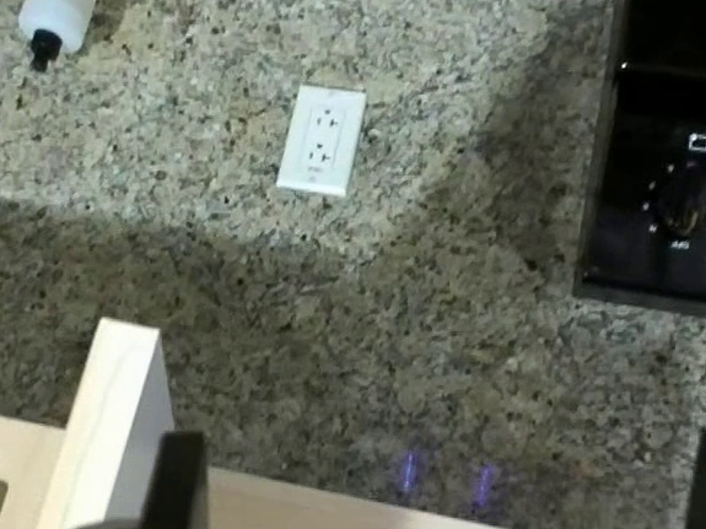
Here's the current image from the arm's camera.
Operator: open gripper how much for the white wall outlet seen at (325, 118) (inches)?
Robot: about 2.7 in
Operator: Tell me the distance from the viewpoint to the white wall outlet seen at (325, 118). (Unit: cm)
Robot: about 88.1 cm
